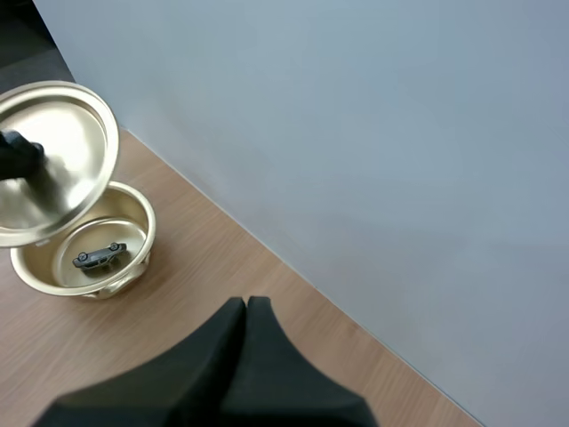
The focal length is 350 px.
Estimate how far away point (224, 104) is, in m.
0.361
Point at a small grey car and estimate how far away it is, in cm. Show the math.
Position in the image: (100, 254)
Edge pixels: (74, 265), (126, 249)
Span in pixels = √((126 - 74)² + (265 - 249)²) = 54 px
True span ≈ 6.8 cm
Depth = focal length · true span / span in pixels = 350 · 6.8 / 54 = 44.1 cm
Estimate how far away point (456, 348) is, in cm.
34.4
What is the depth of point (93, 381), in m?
0.397
